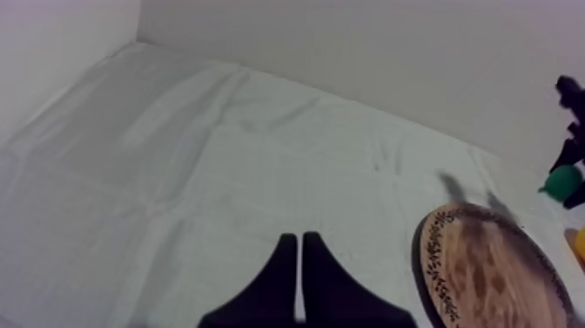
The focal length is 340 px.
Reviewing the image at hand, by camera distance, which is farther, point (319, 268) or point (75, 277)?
point (75, 277)

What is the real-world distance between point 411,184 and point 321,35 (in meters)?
0.34

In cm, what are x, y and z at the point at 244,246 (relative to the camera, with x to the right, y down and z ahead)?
(-5.0, 8.2, 33.8)

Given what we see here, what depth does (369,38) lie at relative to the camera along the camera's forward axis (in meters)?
0.62

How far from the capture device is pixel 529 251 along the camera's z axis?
0.46m

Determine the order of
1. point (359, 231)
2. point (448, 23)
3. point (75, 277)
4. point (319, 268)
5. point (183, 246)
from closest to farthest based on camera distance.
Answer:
1. point (319, 268)
2. point (75, 277)
3. point (183, 246)
4. point (359, 231)
5. point (448, 23)

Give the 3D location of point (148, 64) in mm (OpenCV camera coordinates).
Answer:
(-269, -192, 568)

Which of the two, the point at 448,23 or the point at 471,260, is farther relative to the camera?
the point at 448,23

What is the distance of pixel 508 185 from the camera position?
642 mm

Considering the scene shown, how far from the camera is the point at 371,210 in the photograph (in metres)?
0.44

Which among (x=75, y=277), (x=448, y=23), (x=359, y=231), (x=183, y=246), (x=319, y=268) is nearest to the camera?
(x=319, y=268)

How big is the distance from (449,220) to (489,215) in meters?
0.12

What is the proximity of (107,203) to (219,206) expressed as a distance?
4.99 inches

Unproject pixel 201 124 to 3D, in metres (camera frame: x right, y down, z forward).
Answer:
(-0.131, -0.061, 0.473)

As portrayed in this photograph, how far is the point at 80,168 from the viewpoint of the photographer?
1.114 feet

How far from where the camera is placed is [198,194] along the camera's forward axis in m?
0.38

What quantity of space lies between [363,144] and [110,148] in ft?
1.30

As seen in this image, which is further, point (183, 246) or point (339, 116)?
point (339, 116)

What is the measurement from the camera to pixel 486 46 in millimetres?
602

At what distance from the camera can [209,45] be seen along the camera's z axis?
2.110 ft

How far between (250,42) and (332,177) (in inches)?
13.47

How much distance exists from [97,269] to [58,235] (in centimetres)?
6.0

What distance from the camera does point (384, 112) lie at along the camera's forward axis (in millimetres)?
700
